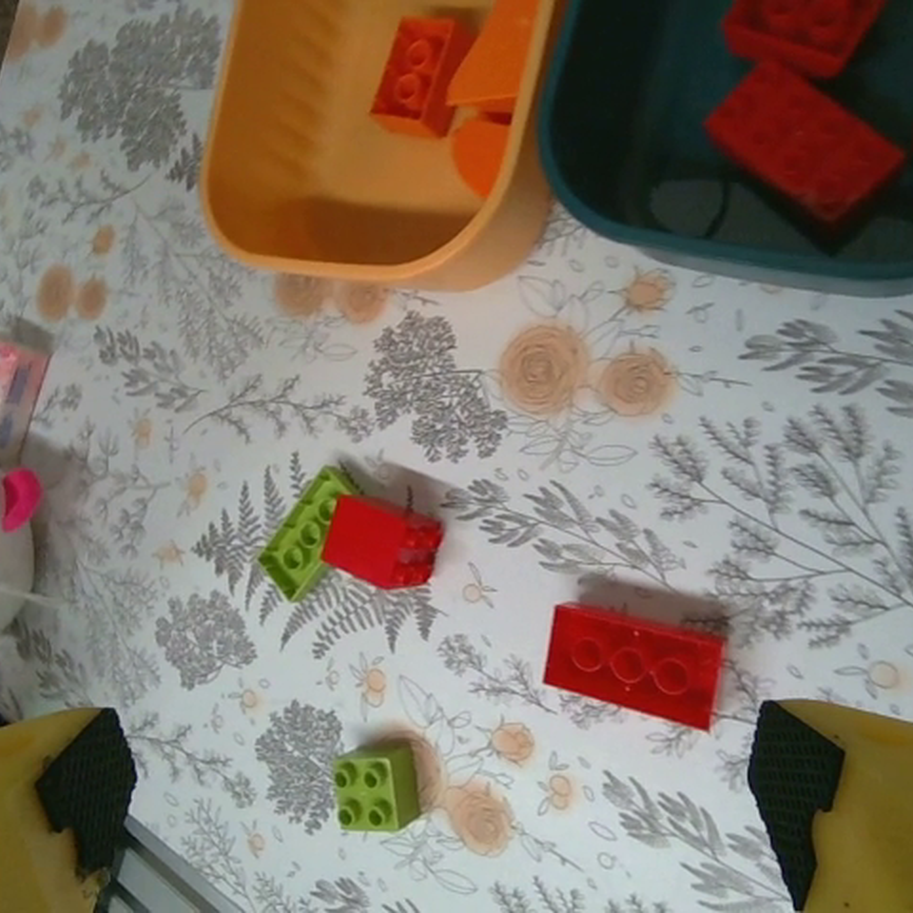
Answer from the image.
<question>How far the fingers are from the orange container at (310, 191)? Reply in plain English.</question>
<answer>Measured from the fingertips, the orange container at (310, 191) is 13.9in away.</answer>
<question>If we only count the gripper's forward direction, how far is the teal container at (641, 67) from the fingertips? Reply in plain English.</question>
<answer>Along the tool axis, the teal container at (641, 67) sits beyond the tool tip by 10.8in.</answer>
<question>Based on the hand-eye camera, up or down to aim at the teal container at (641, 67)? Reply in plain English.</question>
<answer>In the gripper's camera frame, the direction toward the teal container at (641, 67) is up.</answer>
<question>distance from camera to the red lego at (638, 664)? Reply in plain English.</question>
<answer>Along the camera's viewing axis, the red lego at (638, 664) is 10.9in out.</answer>
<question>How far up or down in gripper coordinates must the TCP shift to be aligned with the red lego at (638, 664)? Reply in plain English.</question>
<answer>In the end effector's frame, the vertical correction needed to align with the red lego at (638, 664) is 4.6in down.</answer>
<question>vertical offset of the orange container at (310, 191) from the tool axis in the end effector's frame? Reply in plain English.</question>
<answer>The TCP, moving up or down in the gripper's frame to center on the orange container at (310, 191), needs to go 1.3in up.</answer>
